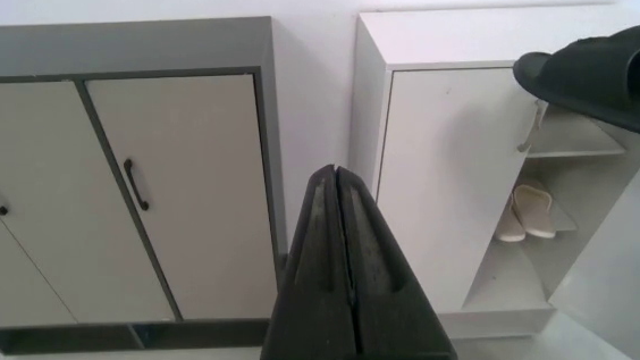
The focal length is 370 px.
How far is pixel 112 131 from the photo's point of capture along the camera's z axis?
2.073 ft

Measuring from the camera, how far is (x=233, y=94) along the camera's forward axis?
23.77 inches

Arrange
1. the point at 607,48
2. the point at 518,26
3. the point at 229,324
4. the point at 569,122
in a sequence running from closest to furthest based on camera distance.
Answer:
the point at 607,48
the point at 518,26
the point at 569,122
the point at 229,324

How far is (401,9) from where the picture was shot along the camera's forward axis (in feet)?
2.79

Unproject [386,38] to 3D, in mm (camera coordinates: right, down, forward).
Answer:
(119, -256, 698)

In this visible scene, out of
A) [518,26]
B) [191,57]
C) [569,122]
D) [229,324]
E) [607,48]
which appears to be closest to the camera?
[607,48]

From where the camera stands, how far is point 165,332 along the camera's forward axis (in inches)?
43.54

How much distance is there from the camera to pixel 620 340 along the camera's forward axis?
0.94 m

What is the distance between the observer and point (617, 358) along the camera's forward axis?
3.647 feet

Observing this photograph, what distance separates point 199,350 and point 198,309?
0.22 m

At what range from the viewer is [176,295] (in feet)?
3.06

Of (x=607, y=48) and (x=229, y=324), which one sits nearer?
(x=607, y=48)

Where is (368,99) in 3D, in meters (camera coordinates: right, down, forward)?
(0.093, -0.157, 0.751)

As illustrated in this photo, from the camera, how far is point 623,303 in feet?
2.96

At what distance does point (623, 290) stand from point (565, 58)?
2.559 feet

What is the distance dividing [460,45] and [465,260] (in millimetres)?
503

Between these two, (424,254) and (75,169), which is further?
(424,254)

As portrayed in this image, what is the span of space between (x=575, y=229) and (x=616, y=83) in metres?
0.75

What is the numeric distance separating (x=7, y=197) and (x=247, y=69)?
56.0 cm

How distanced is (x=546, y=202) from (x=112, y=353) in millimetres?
1304

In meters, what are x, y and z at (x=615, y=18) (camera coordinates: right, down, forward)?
(0.593, -0.323, 0.792)

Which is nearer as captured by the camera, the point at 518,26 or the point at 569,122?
the point at 518,26

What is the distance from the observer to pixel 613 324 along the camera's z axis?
0.94 meters
